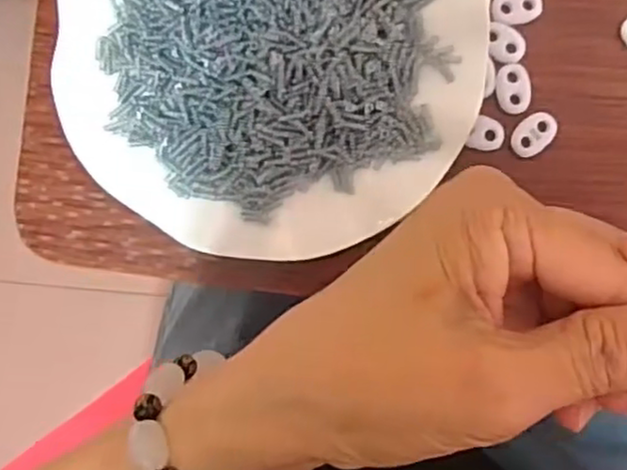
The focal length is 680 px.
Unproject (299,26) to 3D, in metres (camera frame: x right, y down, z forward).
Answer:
(-0.006, -0.092, 0.295)

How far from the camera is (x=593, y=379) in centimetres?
16.0

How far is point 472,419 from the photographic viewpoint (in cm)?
15.1

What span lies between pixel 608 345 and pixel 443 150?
147 mm

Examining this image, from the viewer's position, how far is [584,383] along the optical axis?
0.159 metres

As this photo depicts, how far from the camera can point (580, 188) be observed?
0.303 meters

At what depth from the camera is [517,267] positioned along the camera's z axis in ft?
0.560

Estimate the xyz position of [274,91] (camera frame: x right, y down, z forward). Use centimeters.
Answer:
(-1.6, -6.5, 30.2)

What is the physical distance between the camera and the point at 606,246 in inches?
6.71

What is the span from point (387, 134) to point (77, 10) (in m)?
0.148

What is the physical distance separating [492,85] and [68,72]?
0.189 meters

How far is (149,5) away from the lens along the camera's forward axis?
304 millimetres

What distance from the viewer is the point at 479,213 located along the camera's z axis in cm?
16.8

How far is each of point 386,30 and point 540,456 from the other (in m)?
0.281

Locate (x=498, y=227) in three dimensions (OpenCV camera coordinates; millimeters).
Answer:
(47, -2, 167)

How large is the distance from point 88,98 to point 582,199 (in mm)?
227

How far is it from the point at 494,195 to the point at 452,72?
0.446ft

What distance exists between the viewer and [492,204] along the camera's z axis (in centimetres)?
16.9
